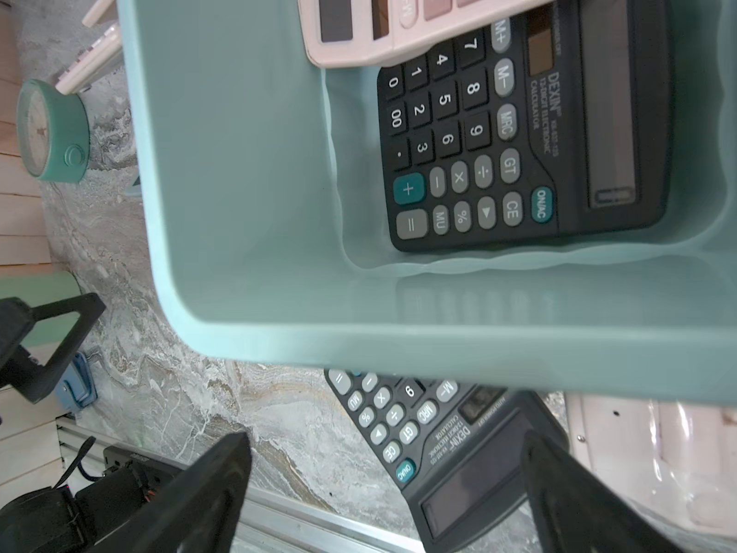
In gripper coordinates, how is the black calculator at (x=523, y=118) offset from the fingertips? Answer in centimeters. Right by 6.9cm, up by 8.3cm and forward by 11.4cm
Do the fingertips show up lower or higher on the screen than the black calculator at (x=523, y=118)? Lower
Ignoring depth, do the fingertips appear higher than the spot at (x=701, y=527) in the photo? Yes
